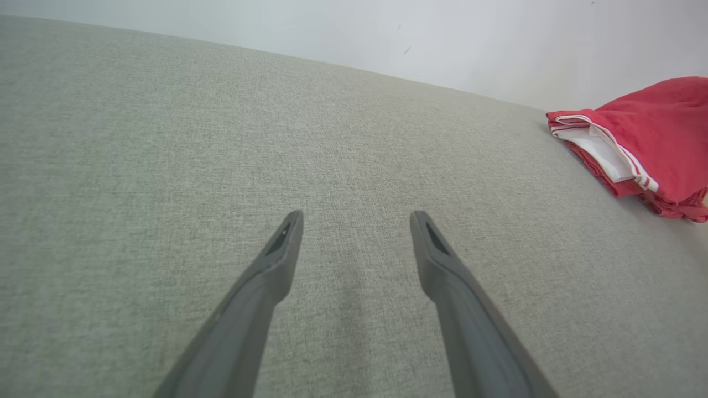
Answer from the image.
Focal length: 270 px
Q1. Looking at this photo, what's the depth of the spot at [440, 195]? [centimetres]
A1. Approximately 19.2 cm.

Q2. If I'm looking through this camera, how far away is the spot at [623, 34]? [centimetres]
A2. Approximately 60.6 cm.

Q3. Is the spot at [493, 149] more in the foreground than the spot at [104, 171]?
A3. No.

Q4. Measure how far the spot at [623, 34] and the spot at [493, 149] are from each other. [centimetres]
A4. Approximately 70.4 cm.

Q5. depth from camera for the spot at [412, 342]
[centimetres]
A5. Approximately 12.1 cm.

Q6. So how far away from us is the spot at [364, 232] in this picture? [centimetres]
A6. Approximately 15.1 cm.

